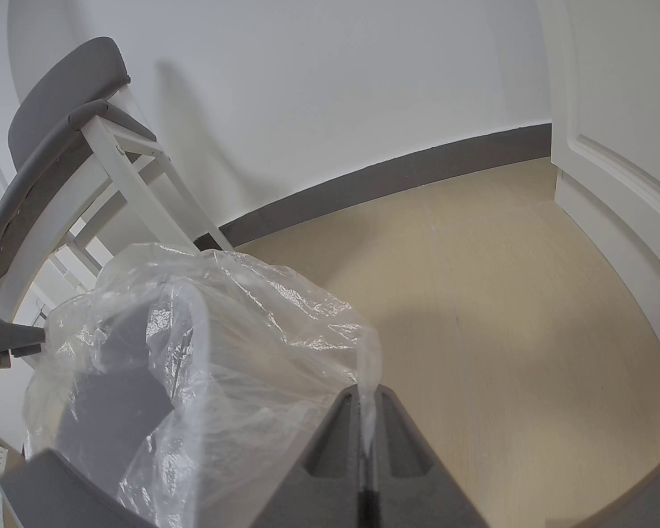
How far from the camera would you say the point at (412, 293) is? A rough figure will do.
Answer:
0.35 m, roughly.
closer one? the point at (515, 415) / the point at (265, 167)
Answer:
The point at (515, 415) is in front.
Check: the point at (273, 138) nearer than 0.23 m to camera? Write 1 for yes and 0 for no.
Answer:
0
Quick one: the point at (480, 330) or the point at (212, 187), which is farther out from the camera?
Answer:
the point at (212, 187)
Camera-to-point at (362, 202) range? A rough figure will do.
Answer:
0.64 m.
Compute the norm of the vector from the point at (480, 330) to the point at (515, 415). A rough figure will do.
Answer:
About 0.11 m, straight-line.
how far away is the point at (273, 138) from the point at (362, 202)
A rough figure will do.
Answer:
It comes to 0.29 m.
